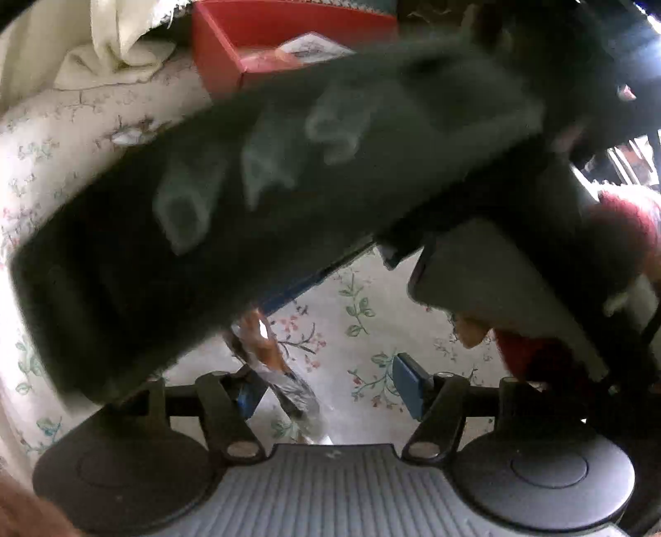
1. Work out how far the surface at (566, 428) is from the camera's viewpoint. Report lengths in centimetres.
Approximately 5.5 cm.
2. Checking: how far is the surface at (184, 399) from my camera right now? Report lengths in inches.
Estimated at 3.3 in.
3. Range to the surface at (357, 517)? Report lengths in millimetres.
It's roughly 42 mm from the lens.
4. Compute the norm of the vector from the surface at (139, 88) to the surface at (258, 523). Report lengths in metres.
~0.322 m
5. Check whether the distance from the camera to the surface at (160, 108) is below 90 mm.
No.
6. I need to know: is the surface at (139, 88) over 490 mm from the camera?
No.
